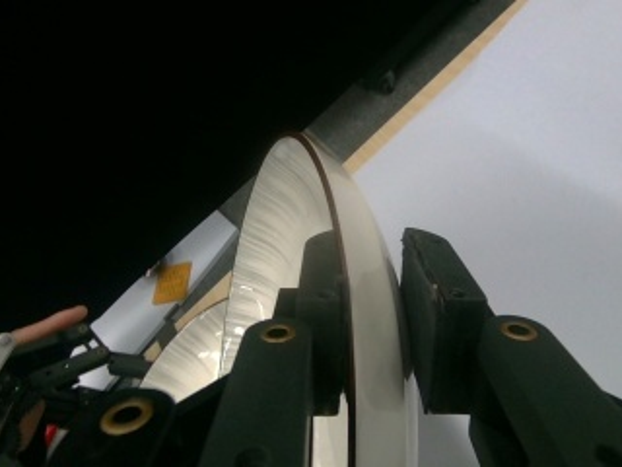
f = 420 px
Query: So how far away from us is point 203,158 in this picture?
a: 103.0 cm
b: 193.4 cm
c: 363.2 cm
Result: a
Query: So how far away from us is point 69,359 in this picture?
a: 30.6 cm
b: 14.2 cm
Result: a
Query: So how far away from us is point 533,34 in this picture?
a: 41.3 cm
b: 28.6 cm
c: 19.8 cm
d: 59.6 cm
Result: b
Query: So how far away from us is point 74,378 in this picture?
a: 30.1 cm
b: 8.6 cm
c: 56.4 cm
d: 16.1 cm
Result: a
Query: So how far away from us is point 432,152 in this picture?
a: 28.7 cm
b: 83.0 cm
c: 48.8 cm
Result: a
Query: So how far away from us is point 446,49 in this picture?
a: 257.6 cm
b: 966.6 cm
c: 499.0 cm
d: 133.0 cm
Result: d
